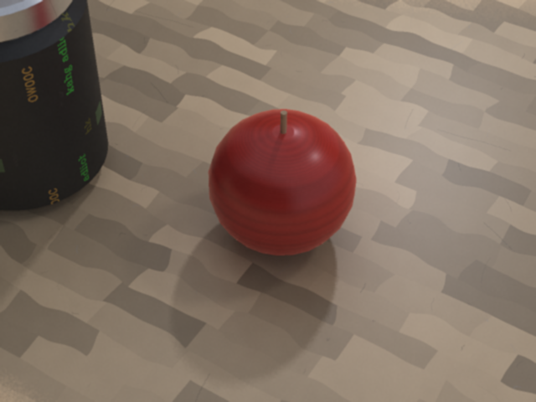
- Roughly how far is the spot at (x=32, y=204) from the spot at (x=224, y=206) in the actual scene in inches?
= 3.6
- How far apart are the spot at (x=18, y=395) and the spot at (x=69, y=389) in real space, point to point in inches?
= 0.7
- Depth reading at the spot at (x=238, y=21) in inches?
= 21.0
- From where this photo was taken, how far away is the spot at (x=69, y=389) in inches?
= 14.8
